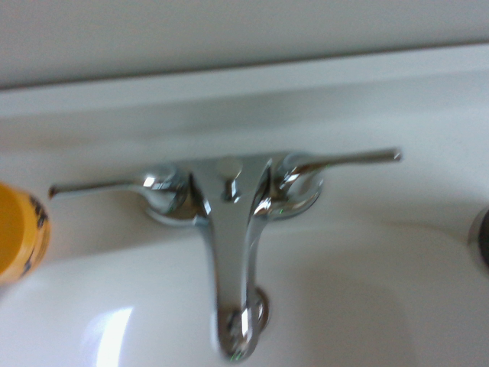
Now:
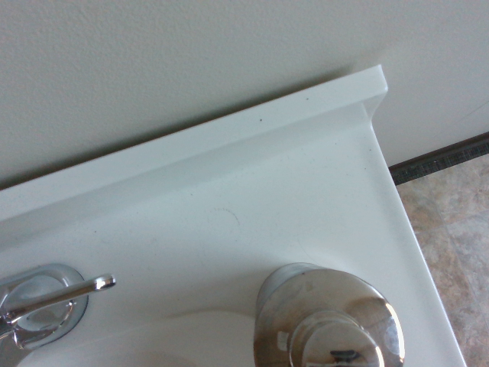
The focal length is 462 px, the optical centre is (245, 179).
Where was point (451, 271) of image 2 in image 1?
out of view
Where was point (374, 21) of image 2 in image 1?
out of view
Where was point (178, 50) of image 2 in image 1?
out of view
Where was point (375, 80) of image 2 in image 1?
out of view
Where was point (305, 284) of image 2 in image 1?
out of view
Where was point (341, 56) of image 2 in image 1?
out of view
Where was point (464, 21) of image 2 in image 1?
out of view
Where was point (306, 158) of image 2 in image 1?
out of view
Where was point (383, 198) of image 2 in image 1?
out of view
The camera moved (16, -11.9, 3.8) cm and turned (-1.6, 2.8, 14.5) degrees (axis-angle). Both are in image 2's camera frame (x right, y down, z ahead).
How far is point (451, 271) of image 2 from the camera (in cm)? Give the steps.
Same point in image 1: out of view, so can't triangulate
Estimated depth ≈ 118.1 cm
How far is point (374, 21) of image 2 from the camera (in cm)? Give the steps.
Same point in image 1: out of view, so can't triangulate
Estimated depth ≈ 24.5 cm
